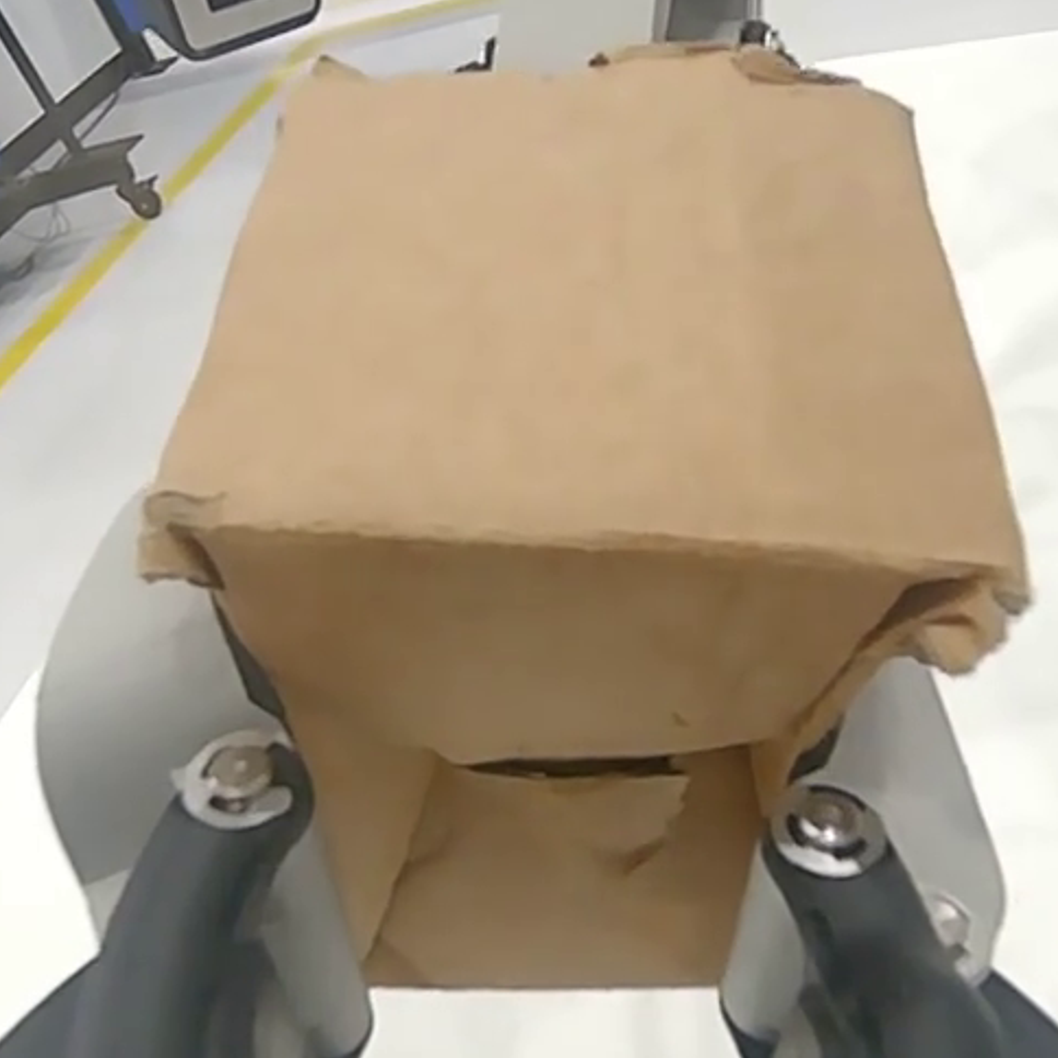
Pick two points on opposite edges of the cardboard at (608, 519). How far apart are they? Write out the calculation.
Actual size ≈ 6.4 cm
Opposite edges: (144, 541), (1011, 501)
Size in the image = sqrt((1011 - 144)^2 + (541 - 501)^2) = 868 px
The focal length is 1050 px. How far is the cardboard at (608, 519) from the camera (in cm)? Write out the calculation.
Distance = focal length * actual size / size in the image = 1050 * 6.4 / 868 = 7.7 cm
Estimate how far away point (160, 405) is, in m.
1.88
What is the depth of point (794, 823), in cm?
9.1
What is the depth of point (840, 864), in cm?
8.6
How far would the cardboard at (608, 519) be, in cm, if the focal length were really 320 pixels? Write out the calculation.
Distance = focal length * actual size / size in the image = 320 * 6.4 / 868 = 2.4 cm
